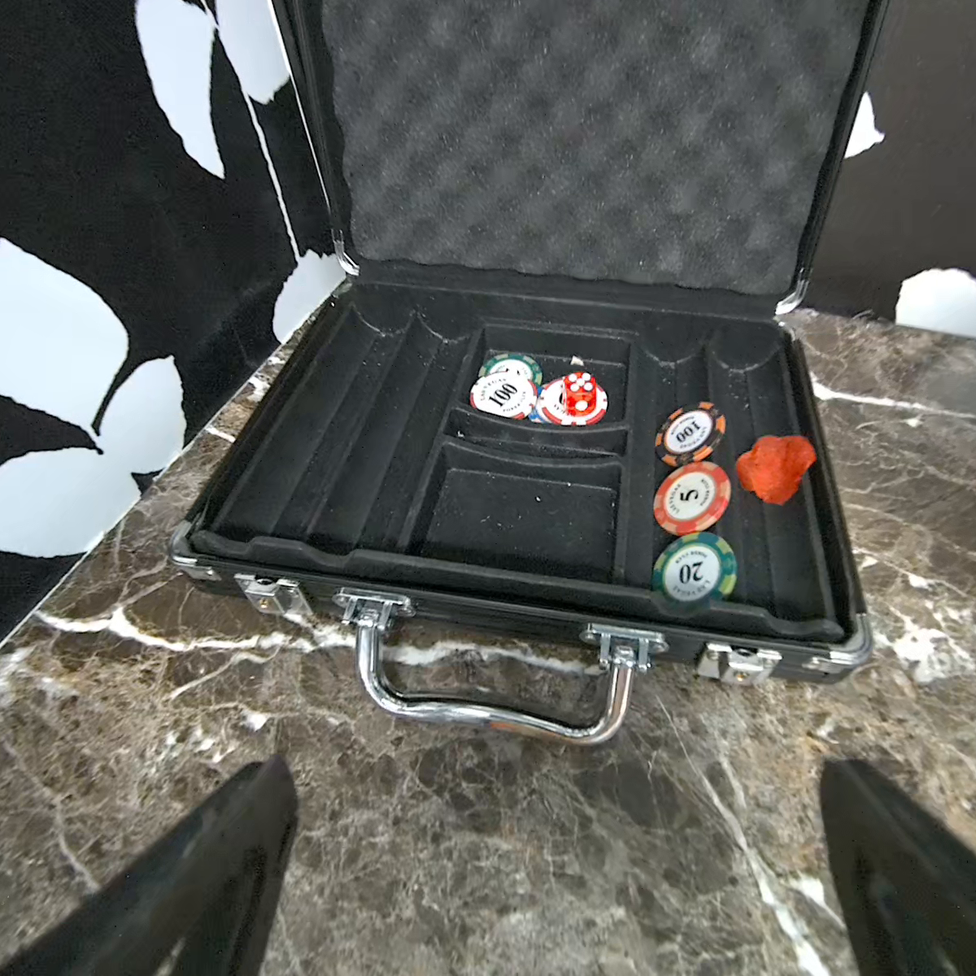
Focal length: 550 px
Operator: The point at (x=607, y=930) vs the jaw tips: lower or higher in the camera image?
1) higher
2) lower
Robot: 2) lower
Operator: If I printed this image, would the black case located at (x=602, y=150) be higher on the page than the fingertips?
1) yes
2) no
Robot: 1) yes
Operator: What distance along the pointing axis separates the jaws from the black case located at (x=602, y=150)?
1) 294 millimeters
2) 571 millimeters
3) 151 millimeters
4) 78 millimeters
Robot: 1) 294 millimeters
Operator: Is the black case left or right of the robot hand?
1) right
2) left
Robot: 1) right
